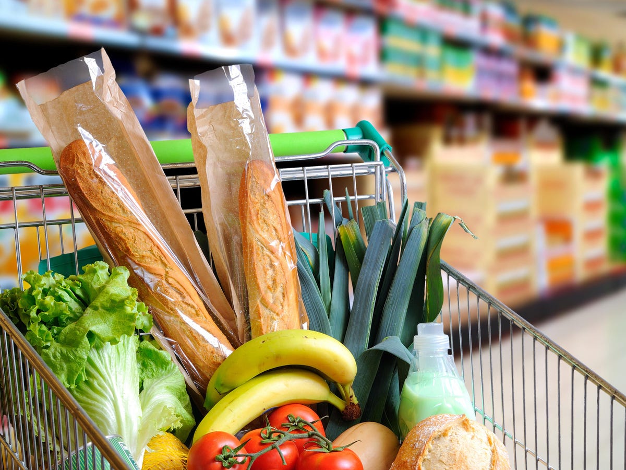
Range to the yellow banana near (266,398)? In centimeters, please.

It's roughly 116.8 cm from the lens.

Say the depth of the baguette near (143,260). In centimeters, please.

Depth: 123.5 cm.

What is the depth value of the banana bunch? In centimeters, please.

The camera is 118.6 cm from the banana bunch.

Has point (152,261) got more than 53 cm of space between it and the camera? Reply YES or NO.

YES

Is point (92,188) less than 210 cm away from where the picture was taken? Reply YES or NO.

YES

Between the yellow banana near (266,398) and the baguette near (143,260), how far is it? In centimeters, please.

Estimated: 24.5 cm.

